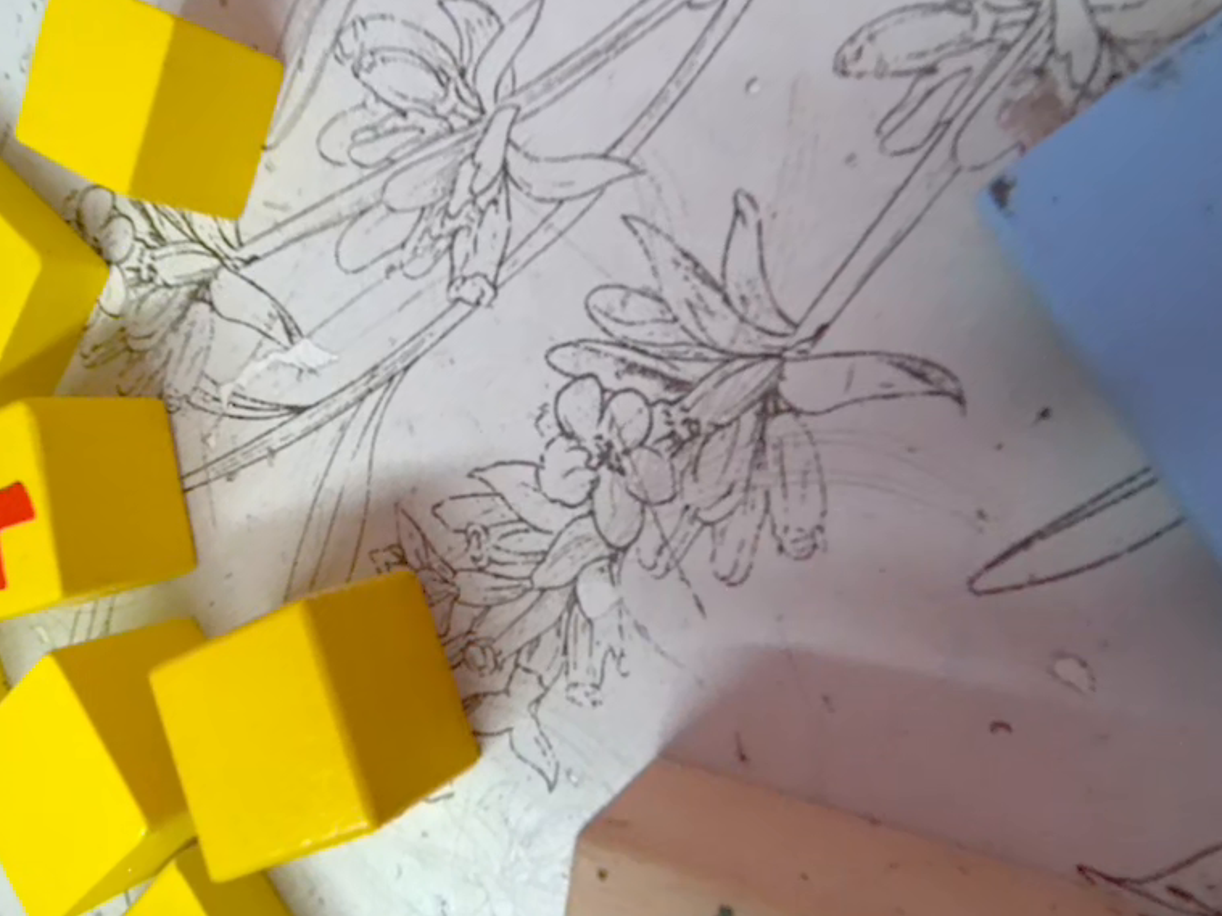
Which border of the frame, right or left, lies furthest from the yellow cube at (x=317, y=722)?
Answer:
Right.
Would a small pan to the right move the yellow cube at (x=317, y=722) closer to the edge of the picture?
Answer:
Yes.
